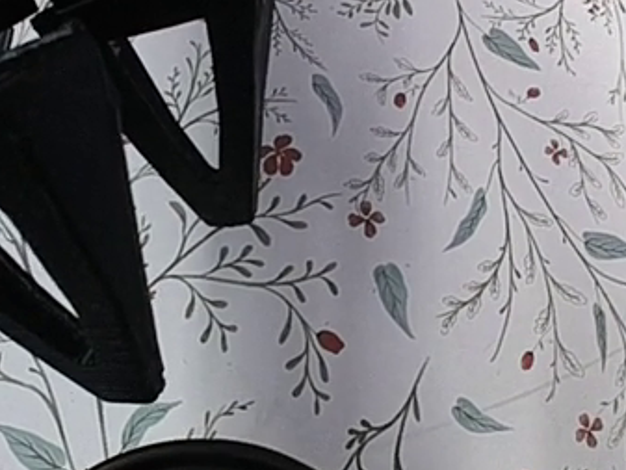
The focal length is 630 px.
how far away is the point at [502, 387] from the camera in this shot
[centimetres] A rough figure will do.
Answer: 25 centimetres
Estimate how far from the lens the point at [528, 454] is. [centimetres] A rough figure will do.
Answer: 24 centimetres
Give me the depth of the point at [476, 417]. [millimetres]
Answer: 243 millimetres
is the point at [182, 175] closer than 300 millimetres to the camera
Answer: Yes
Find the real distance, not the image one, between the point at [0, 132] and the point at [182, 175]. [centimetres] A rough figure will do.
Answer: 10 centimetres
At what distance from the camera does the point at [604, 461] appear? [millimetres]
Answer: 242 millimetres
